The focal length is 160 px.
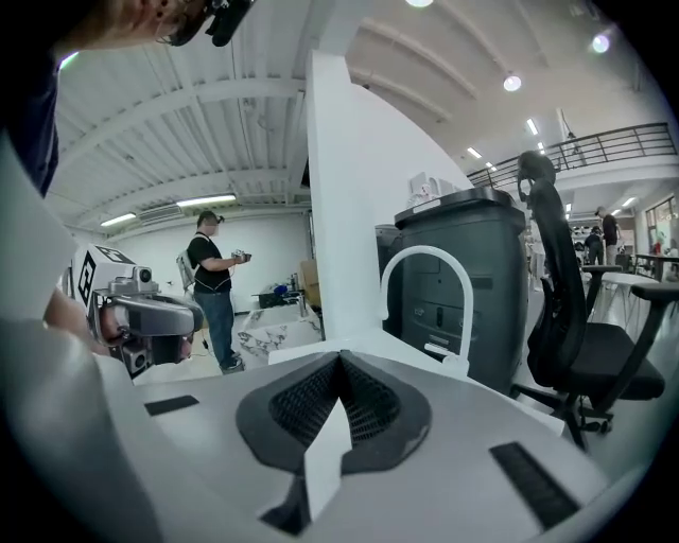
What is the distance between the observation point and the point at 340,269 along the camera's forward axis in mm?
656

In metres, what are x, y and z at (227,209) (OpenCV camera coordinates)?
(-2.728, -1.550, 3.254)

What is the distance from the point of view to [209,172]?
2.023 meters

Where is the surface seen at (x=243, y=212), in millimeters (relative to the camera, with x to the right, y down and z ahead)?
(-2287, -1438, 3311)

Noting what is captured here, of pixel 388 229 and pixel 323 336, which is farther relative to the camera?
pixel 388 229

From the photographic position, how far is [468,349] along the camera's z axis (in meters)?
0.244

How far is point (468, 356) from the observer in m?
0.490

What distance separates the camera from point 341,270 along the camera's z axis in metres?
0.658

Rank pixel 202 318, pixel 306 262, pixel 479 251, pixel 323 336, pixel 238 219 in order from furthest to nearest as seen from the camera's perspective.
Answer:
pixel 238 219, pixel 306 262, pixel 323 336, pixel 479 251, pixel 202 318

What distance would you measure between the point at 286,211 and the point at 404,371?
4086 millimetres

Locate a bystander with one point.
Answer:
[211, 285]

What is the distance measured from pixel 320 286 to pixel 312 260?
968 millimetres

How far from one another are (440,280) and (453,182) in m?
2.678

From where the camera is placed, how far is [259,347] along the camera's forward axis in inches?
30.31

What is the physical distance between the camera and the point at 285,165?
2.393 metres

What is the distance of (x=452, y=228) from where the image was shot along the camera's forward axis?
1.737 ft

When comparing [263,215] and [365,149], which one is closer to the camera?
[365,149]

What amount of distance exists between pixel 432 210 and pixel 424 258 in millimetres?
210
